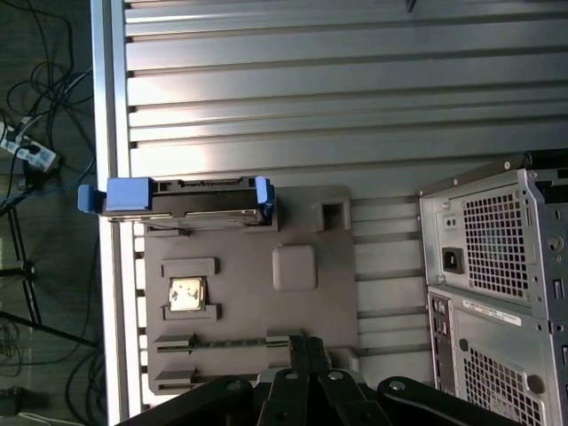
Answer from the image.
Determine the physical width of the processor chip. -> about 34 millimetres
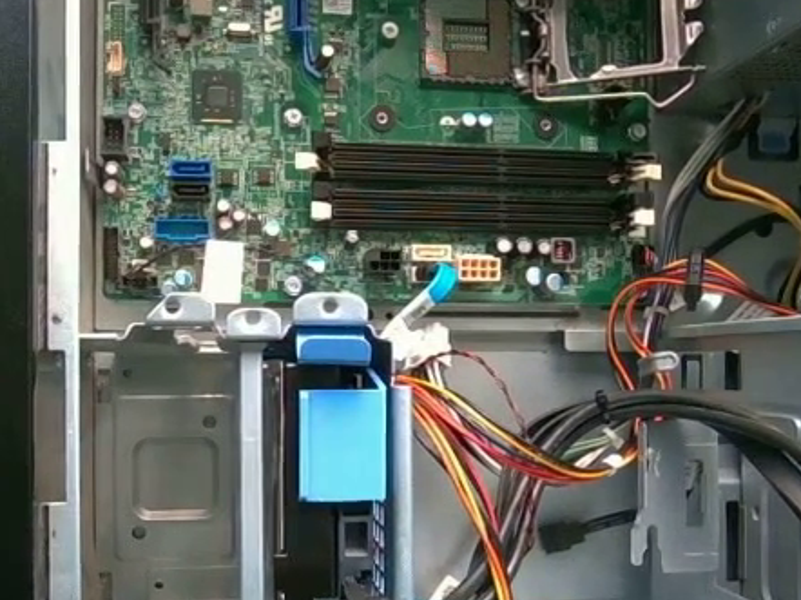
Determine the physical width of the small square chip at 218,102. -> about 21 millimetres
